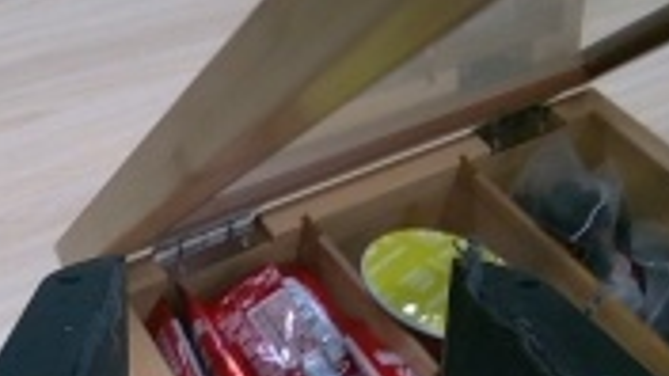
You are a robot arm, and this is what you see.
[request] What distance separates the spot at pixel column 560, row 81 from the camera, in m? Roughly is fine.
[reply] About 0.34 meters
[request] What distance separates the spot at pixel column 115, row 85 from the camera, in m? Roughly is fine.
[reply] About 0.43 meters
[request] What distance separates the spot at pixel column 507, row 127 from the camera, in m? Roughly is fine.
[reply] About 0.33 meters
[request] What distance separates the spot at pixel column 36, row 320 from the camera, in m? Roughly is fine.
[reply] About 0.08 meters
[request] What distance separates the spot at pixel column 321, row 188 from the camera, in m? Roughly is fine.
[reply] About 0.29 meters
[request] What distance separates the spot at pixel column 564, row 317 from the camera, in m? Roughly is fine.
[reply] About 0.09 meters
